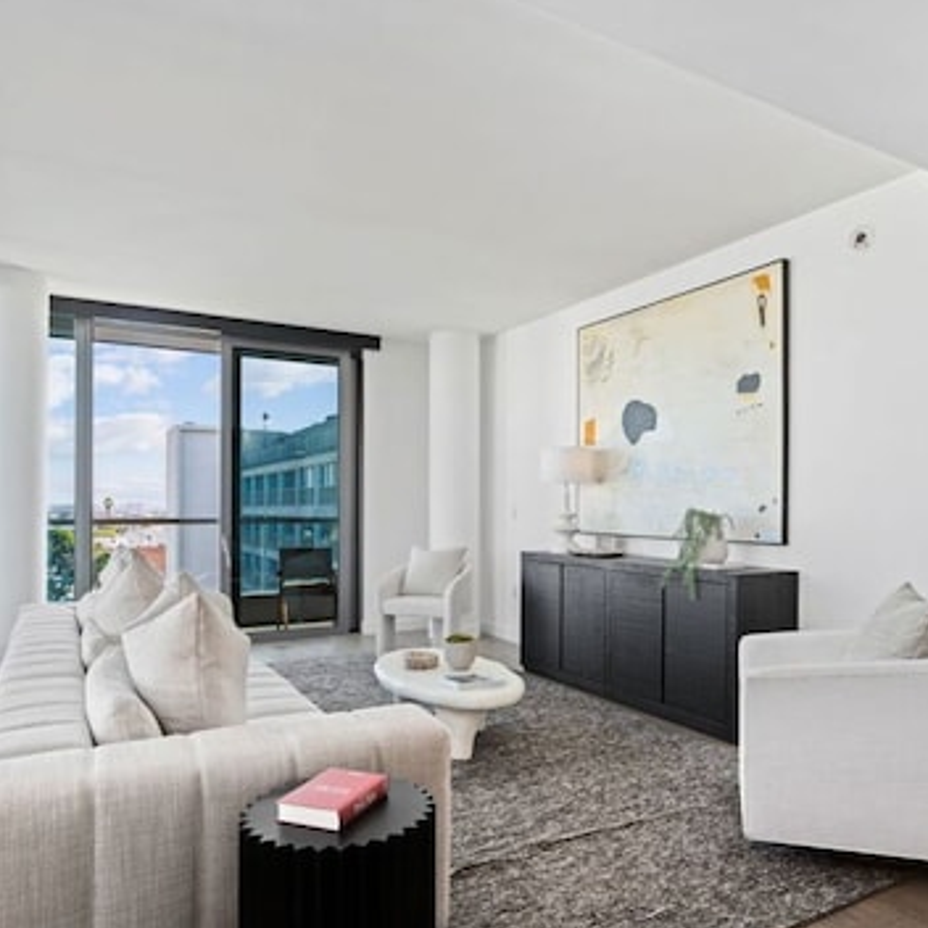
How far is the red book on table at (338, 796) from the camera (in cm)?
158.3
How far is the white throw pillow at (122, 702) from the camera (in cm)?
187.2
